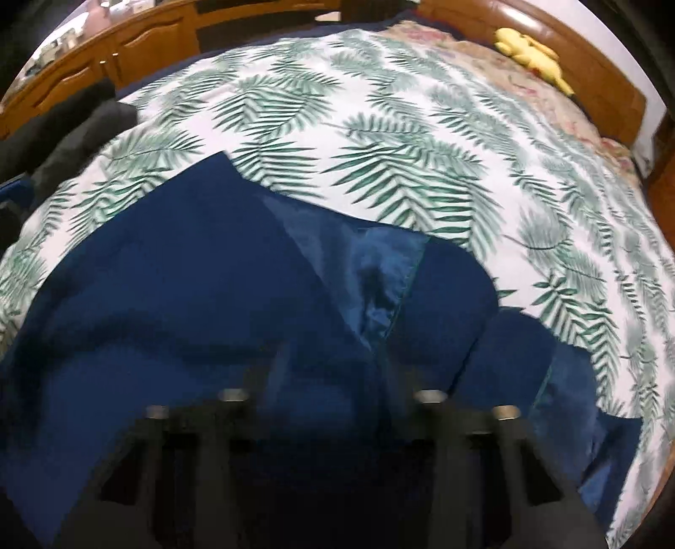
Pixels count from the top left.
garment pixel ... (x=168, y=296)
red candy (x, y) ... No red candy in this image.
